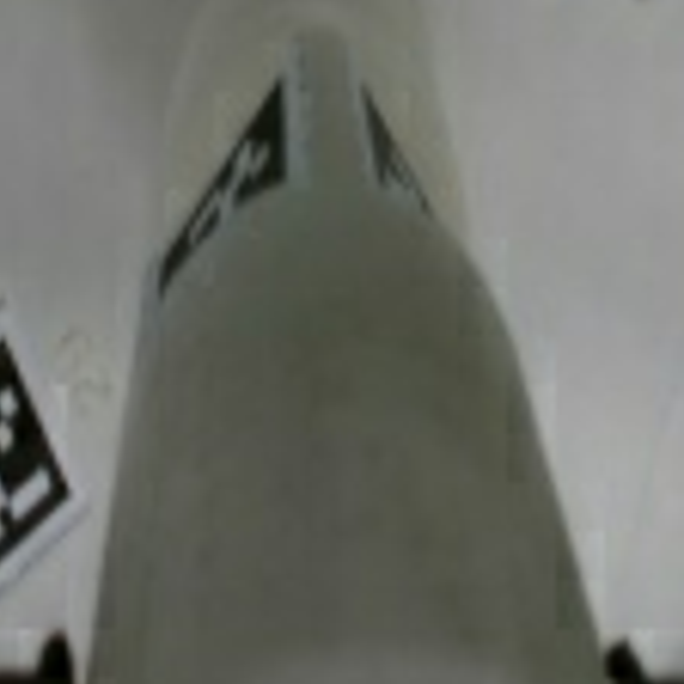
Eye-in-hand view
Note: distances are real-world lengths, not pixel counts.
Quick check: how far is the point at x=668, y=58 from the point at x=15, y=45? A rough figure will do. 10 cm
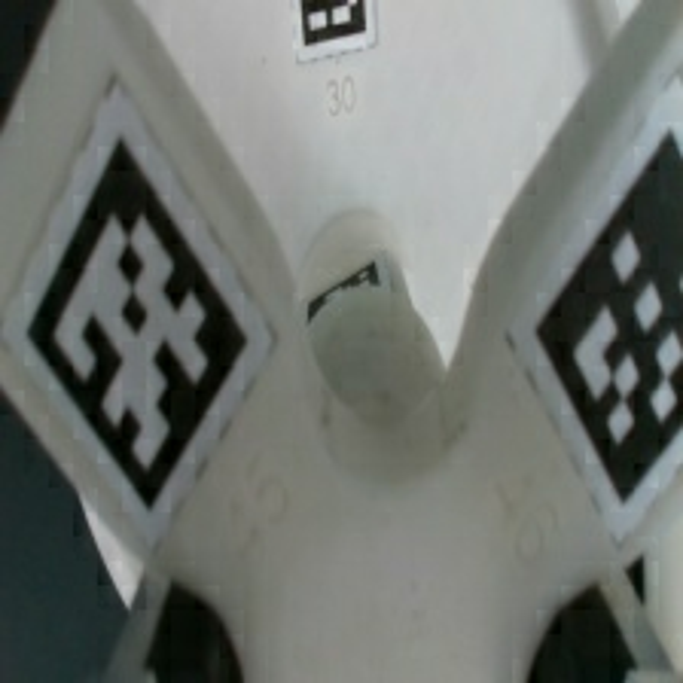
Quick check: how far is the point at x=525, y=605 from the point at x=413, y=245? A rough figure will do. 10 cm
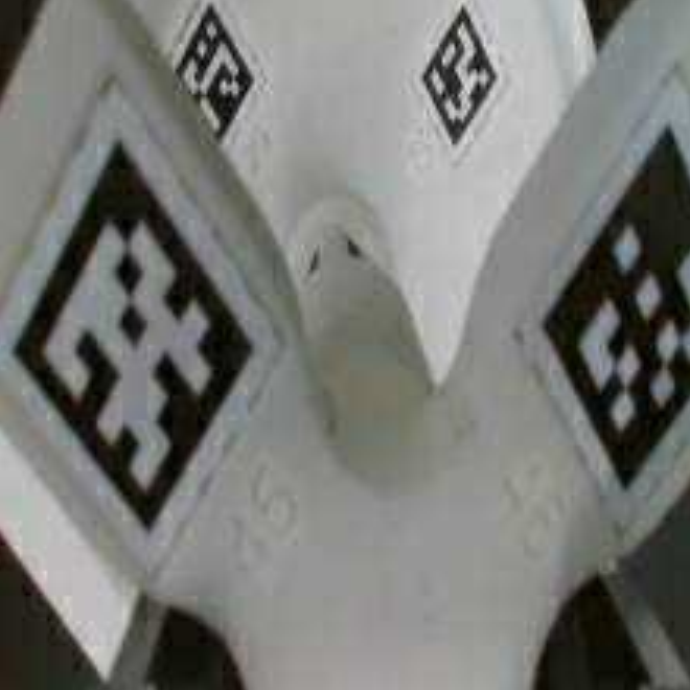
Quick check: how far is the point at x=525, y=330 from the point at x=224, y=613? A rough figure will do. 5 cm
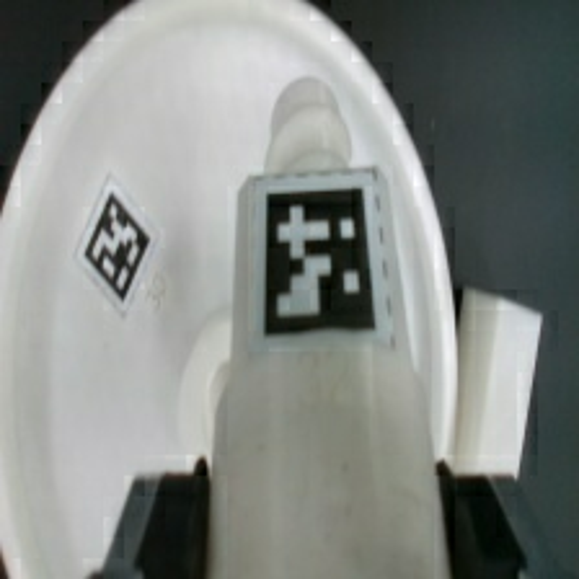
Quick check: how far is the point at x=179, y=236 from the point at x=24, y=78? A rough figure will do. 7 cm
